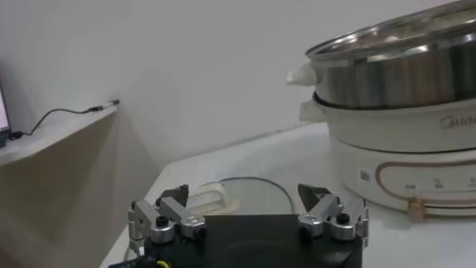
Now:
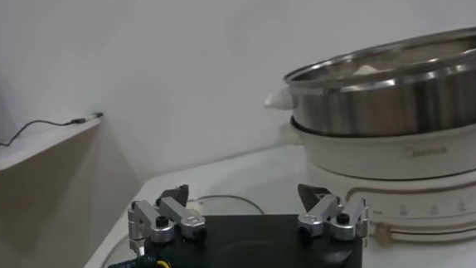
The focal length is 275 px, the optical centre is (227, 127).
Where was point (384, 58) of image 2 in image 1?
[411, 28]
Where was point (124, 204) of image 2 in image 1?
[146, 189]
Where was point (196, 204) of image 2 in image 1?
[220, 185]
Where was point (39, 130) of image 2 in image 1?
[59, 119]
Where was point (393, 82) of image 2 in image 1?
[426, 48]
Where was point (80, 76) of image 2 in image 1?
[95, 64]
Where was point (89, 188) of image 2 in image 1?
[110, 175]
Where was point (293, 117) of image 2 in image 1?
[315, 93]
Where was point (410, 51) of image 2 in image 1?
[439, 18]
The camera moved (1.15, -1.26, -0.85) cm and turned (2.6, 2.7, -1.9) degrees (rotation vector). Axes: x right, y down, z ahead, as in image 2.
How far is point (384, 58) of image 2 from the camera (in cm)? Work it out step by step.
Same point in image 1: (411, 28)
Lens distortion: small
With the camera's turn undone = (411, 28) rotated by (-2.6, -2.7, 1.9) degrees = (393, 50)
Disparity in x = 393 - 384 = 9 px, too small to triangulate
Depth by eye ≈ 50.1 cm
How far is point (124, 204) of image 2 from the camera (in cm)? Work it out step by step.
Same point in image 1: (146, 189)
Lens distortion: small
With the camera's turn undone = (146, 189) rotated by (-2.6, -2.7, 1.9) degrees = (128, 200)
Disparity in x = 128 - 124 = 4 px, too small to triangulate
Depth by eye ≈ 84.9 cm
